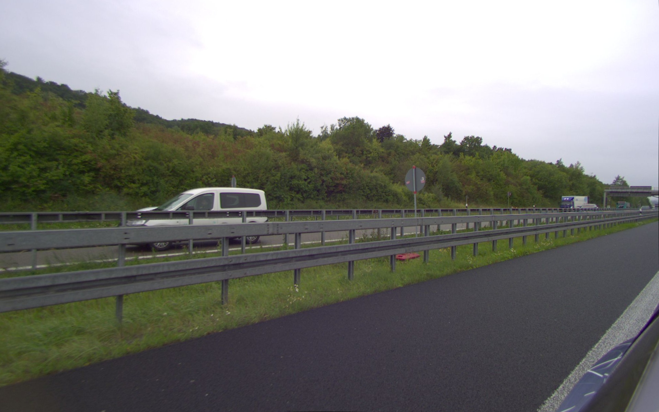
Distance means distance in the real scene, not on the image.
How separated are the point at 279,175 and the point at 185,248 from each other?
58.9 ft

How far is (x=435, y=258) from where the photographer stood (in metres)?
9.71

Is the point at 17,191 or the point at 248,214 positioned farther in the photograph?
the point at 17,191

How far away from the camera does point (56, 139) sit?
56.6 feet

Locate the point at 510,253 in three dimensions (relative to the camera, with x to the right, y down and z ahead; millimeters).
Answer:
(5414, 1453, 9972)

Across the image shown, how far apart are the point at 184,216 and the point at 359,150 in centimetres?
6238

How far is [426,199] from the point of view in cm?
3726

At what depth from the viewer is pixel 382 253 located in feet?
21.8

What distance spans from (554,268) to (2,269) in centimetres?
1176

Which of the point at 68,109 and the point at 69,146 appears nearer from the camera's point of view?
the point at 69,146

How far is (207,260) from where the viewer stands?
304 inches

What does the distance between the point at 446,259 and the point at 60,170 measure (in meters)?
18.2

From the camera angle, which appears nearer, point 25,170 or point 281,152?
point 25,170

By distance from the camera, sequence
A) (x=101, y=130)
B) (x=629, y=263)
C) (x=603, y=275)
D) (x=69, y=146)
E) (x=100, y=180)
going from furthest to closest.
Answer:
(x=101, y=130) → (x=100, y=180) → (x=69, y=146) → (x=629, y=263) → (x=603, y=275)

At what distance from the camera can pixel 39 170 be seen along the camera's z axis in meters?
16.6

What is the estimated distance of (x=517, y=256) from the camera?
31.7ft

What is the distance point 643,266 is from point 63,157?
23252 mm

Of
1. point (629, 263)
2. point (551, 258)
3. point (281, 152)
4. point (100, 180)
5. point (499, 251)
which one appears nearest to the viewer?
point (629, 263)

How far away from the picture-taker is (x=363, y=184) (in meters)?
31.5

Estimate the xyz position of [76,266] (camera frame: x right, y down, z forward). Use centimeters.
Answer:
(-459, 114, 629)

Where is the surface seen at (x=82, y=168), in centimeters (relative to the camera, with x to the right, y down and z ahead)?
(-1286, -174, 1806)

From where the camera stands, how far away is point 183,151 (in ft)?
78.7

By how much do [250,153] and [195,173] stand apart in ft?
14.2
